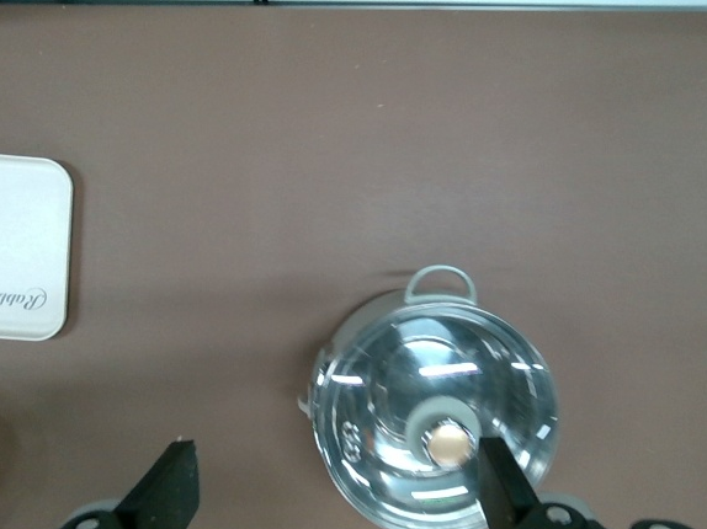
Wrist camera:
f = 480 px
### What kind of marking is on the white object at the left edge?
Dark lettering

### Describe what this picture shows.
A pale pot with a clear lid sits on a plain brown surface, with part of a white rounded object at the left edge and black gripper fingers at the bottom.

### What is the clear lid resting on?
The pot

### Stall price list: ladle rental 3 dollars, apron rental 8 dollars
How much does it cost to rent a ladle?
3 dollars

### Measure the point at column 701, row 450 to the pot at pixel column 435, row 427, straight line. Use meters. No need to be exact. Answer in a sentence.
The Euclidean distance from the point at column 701, row 450 to the pot at pixel column 435, row 427 measures 0.44 m.

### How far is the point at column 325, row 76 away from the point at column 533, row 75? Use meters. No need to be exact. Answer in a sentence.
From the point at column 325, row 76 to the point at column 533, row 75 it is 0.26 m.

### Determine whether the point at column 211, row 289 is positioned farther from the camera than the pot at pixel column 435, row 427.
yes

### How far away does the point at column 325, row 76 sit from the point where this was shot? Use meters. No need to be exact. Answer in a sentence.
The depth of the point at column 325, row 76 is 0.59 m.

